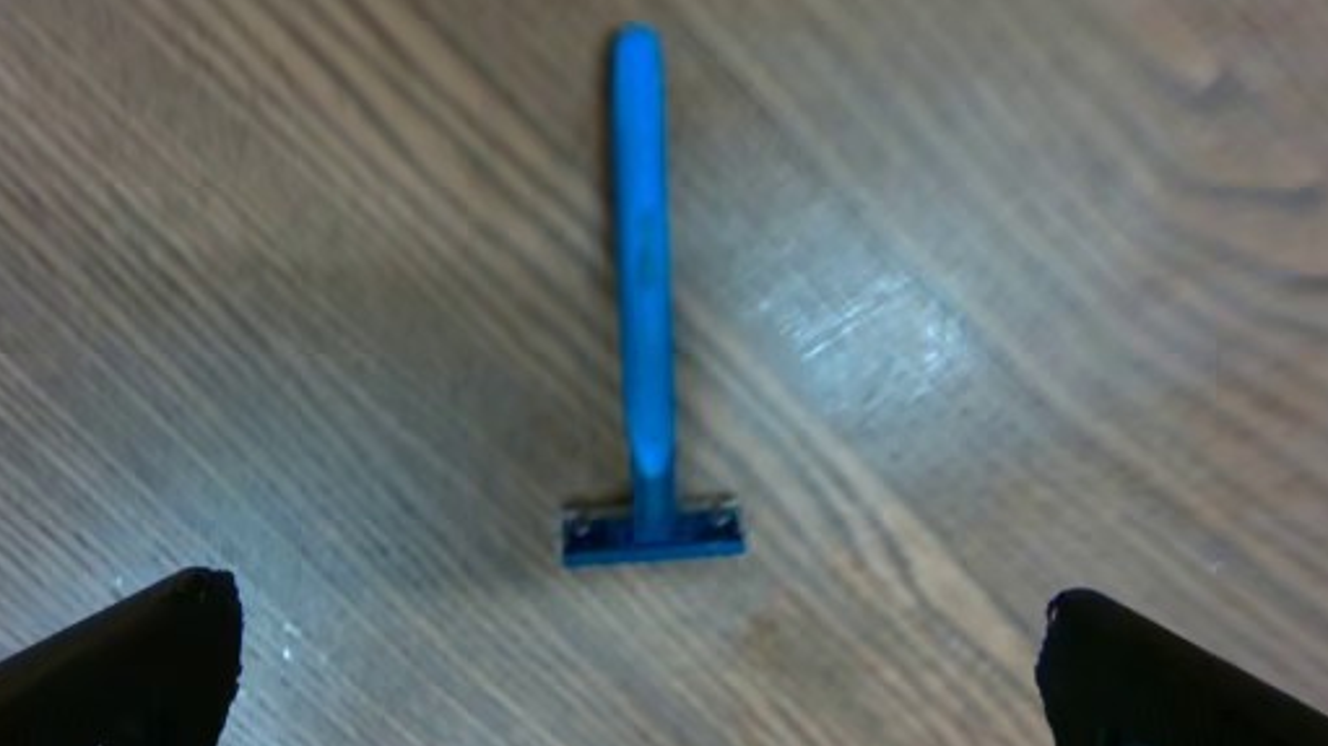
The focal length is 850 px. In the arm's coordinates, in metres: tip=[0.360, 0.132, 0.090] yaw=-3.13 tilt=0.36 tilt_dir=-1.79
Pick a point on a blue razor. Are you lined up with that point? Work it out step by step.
Blue razor: pixel (661, 528)
Going straight down, the gripper lands at: (595, 429)
Gap right in the image ≈ 0.013 m
Gap up in the image ≈ -0.018 m
Image right, in the arm's axes = (cos(yaw), sin(yaw)) = (cos(-3.13), sin(-3.13)) = (-1.000, -0.012)
Image up, in the arm's axes = (-sin(yaw), cos(yaw)) = (0.012, -1.000)
Move = gap right · image right + gap up · image up = 0.013 · (-1.000, -0.012) + (-0.018) · (0.012, -1.000) = (-0.013, 0.018) m
New position = tip + move = (0.360, 0.132) + (-0.013, 0.018) = (0.347, 0.150) m
Length of the move = √((-0.013)² + 0.018²) = 0.022 m
Lined up (within 0.02 m)? 0.022 ≥ 0.02, so no
